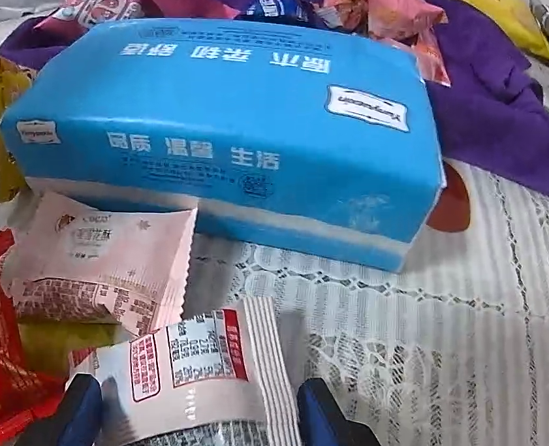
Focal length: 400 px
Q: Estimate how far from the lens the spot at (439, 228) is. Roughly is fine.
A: 172mm
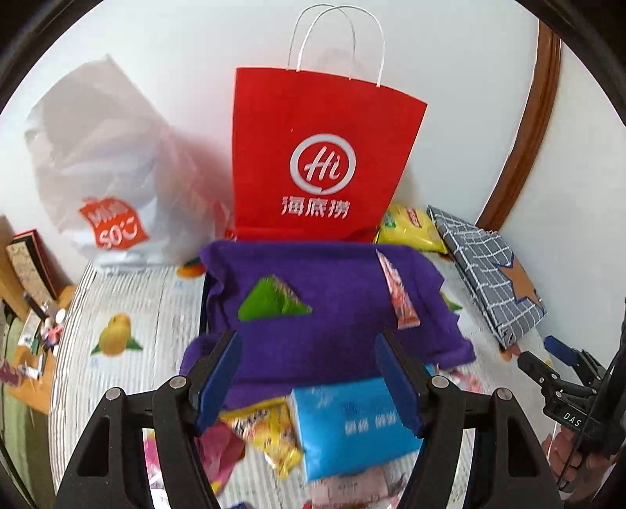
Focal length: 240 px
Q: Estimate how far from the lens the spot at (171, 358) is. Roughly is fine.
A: 235mm
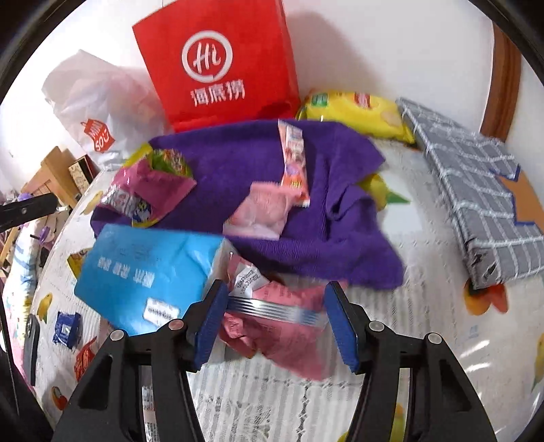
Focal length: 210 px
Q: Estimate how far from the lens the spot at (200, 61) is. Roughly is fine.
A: 212mm
